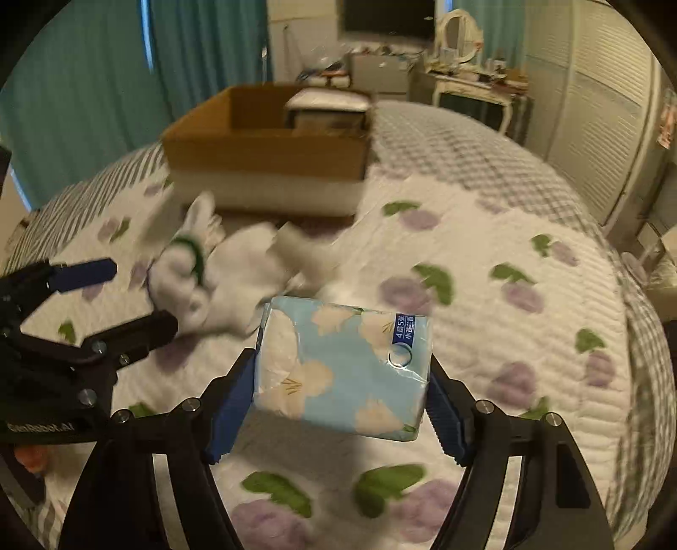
Say how far the light blue tissue pack seen at 345,365 is from the quilt seen at 507,253.
23.8 centimetres

What's the distance from my viewpoint to pixel 316,282?
19.5 centimetres

Along the viewing direction, how far away is the quilt seen at 507,253?
23.9 centimetres

depth of pixel 326,340
10.5 centimetres

Depth estimate for pixel 165,220, please.
28.5 centimetres

distance camera the light blue tissue pack seen at 345,365
10.0 centimetres

